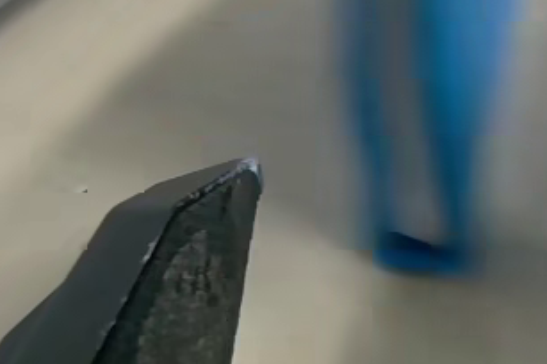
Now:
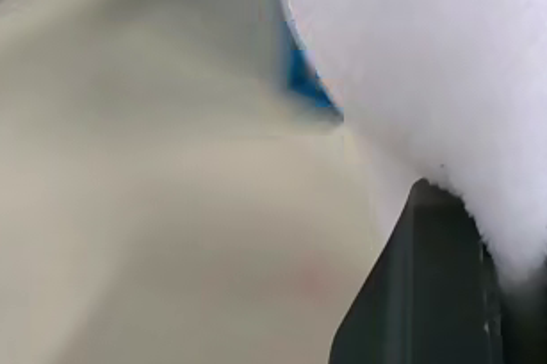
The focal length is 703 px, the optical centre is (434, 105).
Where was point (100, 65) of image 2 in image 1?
out of view
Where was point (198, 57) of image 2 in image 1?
[119, 174]
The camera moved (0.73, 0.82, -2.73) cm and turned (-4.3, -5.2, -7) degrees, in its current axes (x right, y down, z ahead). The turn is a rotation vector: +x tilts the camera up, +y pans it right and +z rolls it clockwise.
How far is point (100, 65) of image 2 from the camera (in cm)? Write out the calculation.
In image 1: out of view, so can't triangulate
Estimated depth: about 17.5 cm
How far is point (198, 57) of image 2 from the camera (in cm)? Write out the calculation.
In image 1: (119, 174)
Lens distortion: small
With the camera's turn undone = (119, 174) rotated by (4.3, 5.2, 7) degrees = (191, 86)
Parallax in y = 86 - 57 = 29 px
Pixels from centre = 86 - 105 = -19 px
Depth = (focal length * move down - pixels from centre * move ahead) / parallax = (703 * 0.82 - (-19) * (-2.73)) / 29 = (576.46 - 51.87) / 29 = 524.59 / 29 = 18.1 cm
